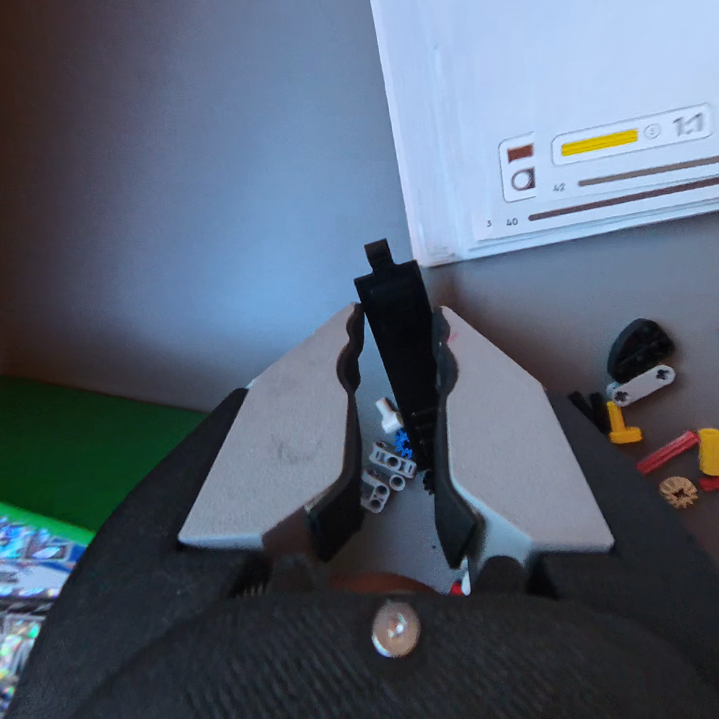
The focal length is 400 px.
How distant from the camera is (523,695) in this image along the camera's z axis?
44mm

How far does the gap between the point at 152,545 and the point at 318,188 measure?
0.492ft

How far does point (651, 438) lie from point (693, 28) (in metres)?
0.14

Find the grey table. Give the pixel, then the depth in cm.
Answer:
(153, 127), 19.5 cm

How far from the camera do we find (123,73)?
7.63 inches

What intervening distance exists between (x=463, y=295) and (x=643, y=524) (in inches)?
4.54

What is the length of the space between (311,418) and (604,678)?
0.205 ft

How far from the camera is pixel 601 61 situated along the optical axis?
0.416 feet

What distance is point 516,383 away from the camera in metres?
0.09

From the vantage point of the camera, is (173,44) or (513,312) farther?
(173,44)

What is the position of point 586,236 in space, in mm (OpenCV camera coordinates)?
(87, -47, 144)

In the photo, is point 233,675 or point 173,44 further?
point 173,44

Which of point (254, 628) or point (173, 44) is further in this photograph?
point (173, 44)

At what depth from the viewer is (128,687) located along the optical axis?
0.05 meters

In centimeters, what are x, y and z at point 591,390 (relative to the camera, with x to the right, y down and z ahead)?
(9.4, 1.2, 15.5)

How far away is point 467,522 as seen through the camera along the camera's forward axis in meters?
0.07

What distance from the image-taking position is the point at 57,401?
0.22 meters

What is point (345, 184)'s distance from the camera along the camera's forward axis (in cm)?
17.1
